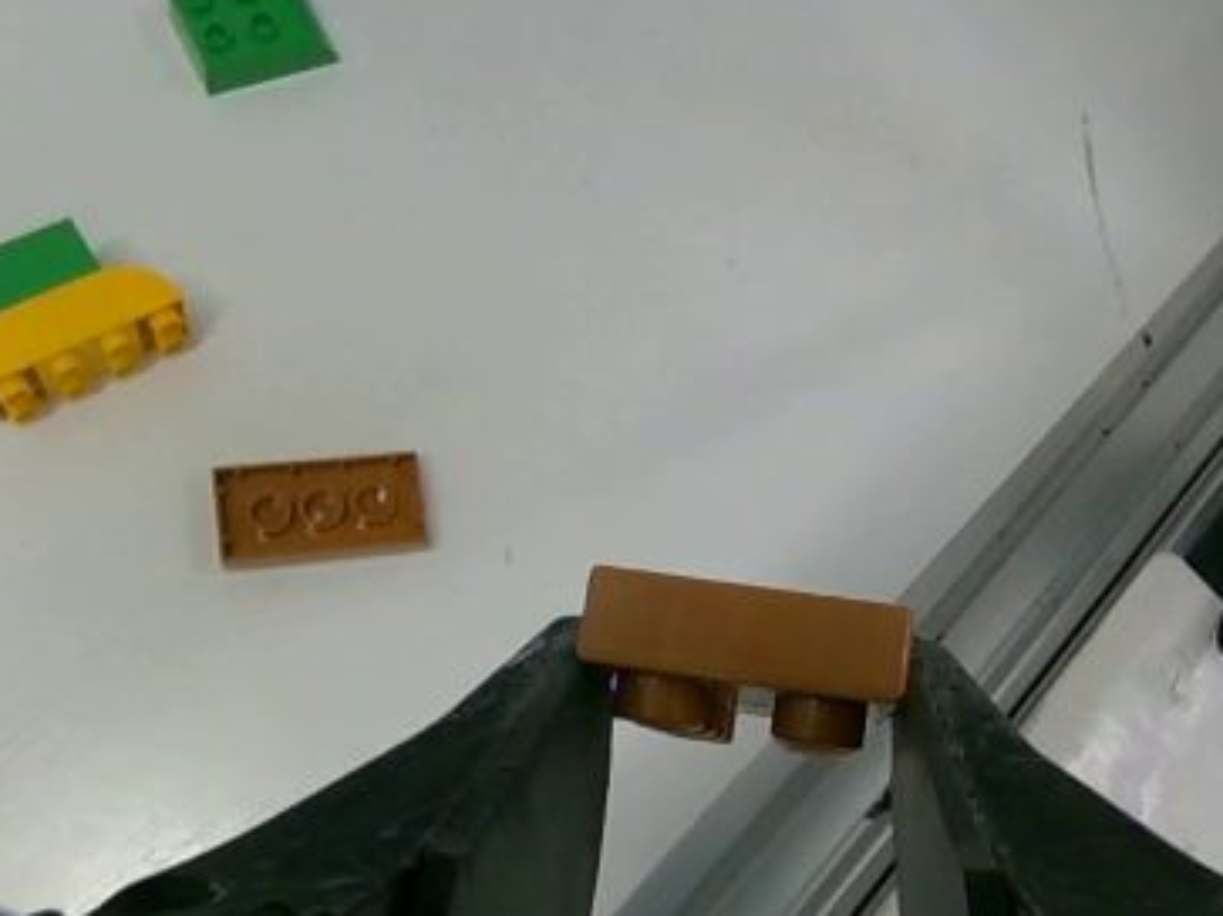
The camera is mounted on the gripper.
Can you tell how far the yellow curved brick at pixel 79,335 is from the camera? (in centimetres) 39.5 cm.
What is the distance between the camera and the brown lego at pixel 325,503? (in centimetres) 42.9 cm.
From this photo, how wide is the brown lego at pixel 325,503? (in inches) 1.3 in.
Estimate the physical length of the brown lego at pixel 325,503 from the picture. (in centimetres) 6.4 cm.
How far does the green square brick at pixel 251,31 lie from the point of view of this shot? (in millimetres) 452 mm.
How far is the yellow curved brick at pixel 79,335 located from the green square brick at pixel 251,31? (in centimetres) 12.9 cm.
